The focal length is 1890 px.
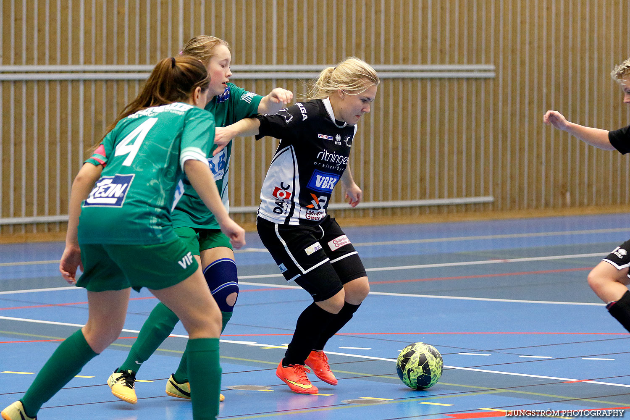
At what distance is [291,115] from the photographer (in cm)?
952

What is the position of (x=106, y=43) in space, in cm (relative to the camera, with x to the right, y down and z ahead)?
(-294, -236, 2667)

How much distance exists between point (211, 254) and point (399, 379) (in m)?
1.31

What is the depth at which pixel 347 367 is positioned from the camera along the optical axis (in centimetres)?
1037

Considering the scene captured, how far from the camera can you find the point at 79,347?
741 cm

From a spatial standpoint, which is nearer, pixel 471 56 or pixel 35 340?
pixel 35 340

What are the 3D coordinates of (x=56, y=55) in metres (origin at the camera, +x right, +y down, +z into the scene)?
(-3.56, -2.13, 26.00)

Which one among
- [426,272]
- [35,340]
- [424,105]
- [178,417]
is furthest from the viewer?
[424,105]

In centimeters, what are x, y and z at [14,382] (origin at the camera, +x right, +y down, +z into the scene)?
(-150, 86, 945)

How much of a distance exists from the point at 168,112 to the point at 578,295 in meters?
9.65

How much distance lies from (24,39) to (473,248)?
22.0ft

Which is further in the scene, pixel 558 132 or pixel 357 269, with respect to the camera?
pixel 558 132

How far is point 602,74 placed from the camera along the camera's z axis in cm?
3669

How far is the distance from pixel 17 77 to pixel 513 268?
27.6ft

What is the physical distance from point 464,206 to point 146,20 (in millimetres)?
8639

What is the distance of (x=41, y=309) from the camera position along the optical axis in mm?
14977

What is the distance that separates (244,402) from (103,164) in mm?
1909

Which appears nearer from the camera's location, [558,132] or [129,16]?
[129,16]

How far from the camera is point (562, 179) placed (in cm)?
3600

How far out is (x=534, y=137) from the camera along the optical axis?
115 ft

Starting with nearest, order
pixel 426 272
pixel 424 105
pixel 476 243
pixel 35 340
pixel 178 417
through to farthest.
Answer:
pixel 178 417 < pixel 35 340 < pixel 426 272 < pixel 476 243 < pixel 424 105

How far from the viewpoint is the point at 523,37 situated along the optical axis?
34344mm

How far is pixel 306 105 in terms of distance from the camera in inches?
382
